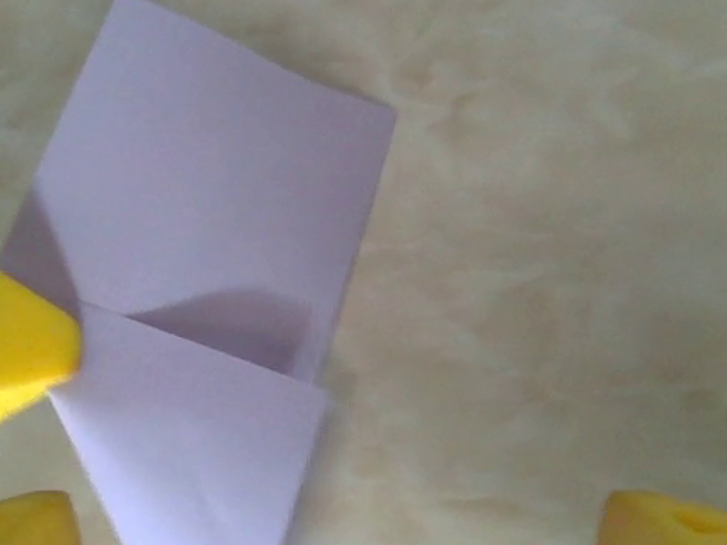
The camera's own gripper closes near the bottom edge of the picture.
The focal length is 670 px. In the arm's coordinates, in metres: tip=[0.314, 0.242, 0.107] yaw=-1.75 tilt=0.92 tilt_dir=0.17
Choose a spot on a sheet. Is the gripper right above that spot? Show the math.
Sheet: at (217, 198)
Going straight down, the gripper lands at: (488, 537)
Error right in the picture ≈ -0.071 m
Error up in the picture ≈ 0.102 m
Picture right, in the arm's axes = (cos(yaw), sin(yaw)) = (cos(-1.75), sin(-1.75)) = (-0.178, -0.984)
Picture up, in the arm's axes = (-sin(yaw), cos(yaw)) = (0.984, -0.178)
Move = error right · picture right + error up · picture up = -0.071 · (-0.178, -0.984) + 0.102 · (0.984, -0.178) = (0.113, 0.052) m
New position = tip + move = (0.314, 0.242) + (0.113, 0.052) = (0.427, 0.294) m
Length of the move = √(0.113² + 0.052²) = 0.124 m
Lined up (within 0.02 m)? 0.124 ≥ 0.02, so no
